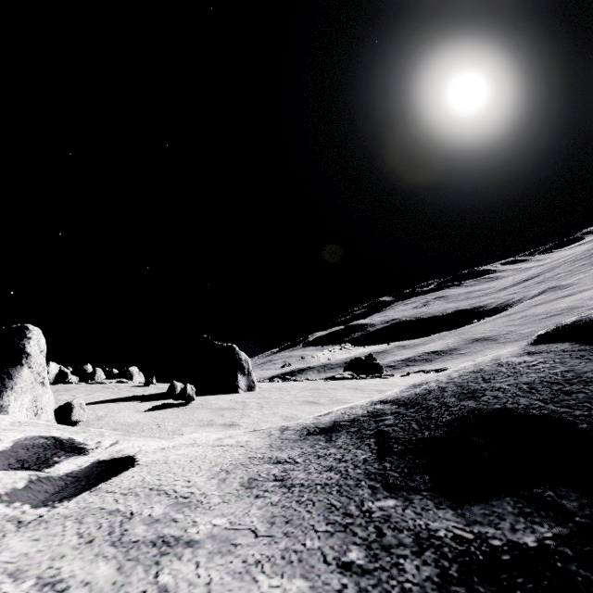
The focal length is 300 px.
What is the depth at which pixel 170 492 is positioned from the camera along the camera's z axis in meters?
2.22

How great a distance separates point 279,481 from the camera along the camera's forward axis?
7.77 feet

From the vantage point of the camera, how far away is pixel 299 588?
1459mm

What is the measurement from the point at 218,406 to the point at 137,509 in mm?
7722

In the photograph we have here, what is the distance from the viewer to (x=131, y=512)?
77.6 inches

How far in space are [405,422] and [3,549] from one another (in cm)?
287

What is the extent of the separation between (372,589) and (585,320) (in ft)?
12.7

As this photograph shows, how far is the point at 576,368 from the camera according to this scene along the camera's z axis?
2.68 m

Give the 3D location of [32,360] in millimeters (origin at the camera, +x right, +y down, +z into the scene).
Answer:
(-5543, 1354, 6234)

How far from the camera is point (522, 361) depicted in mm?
3164

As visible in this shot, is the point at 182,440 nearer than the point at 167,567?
No

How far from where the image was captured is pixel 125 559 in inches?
63.2

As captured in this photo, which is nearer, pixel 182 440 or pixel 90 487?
pixel 90 487

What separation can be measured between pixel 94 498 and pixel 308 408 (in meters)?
6.56

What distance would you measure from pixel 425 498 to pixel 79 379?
1554 inches

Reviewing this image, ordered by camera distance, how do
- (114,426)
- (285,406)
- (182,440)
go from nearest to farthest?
(182,440) < (114,426) < (285,406)

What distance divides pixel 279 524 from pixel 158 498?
91 centimetres

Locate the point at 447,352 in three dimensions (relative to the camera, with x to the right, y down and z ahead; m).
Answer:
(29.96, 11.15, 59.00)

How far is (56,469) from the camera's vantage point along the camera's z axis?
2822 millimetres

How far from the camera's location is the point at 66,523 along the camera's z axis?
1821mm

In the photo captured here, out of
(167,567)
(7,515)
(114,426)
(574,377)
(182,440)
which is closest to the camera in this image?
(167,567)

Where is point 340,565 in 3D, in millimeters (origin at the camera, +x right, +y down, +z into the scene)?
(233, 1423, 1567)

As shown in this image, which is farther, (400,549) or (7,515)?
(7,515)
